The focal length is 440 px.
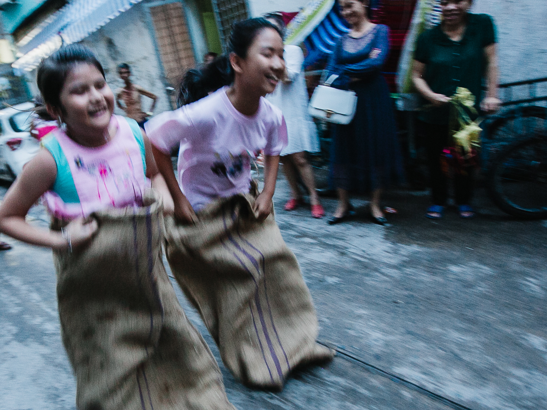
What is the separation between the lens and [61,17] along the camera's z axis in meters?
12.0

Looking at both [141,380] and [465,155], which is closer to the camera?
[141,380]

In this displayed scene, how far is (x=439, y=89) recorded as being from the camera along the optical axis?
151 inches

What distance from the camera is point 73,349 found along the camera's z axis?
5.15 feet

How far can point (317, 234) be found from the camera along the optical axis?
161 inches

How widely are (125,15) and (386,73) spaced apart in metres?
7.38

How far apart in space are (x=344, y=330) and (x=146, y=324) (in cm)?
135

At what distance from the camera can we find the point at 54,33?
1247 cm

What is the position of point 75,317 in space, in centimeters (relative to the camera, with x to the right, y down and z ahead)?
(-74, 42, 153)

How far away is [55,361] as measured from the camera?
8.56 ft

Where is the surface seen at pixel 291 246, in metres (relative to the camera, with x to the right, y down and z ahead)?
(0.13, 0.37, 3.91)

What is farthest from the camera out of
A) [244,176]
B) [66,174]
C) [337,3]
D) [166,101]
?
[166,101]

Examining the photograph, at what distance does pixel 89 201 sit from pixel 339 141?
2983 millimetres

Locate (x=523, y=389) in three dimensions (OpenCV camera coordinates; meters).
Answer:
(1.07, 0.81, 2.06)

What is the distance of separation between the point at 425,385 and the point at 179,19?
27.4 feet

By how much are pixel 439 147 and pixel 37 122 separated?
5173 millimetres

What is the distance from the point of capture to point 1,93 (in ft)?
60.7

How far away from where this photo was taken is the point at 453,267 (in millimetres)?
3182

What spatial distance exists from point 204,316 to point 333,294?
112 cm

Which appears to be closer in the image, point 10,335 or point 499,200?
point 10,335

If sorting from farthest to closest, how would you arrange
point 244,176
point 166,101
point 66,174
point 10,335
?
point 166,101 → point 10,335 → point 244,176 → point 66,174

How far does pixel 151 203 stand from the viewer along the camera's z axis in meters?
1.52

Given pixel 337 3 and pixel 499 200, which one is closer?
pixel 499 200
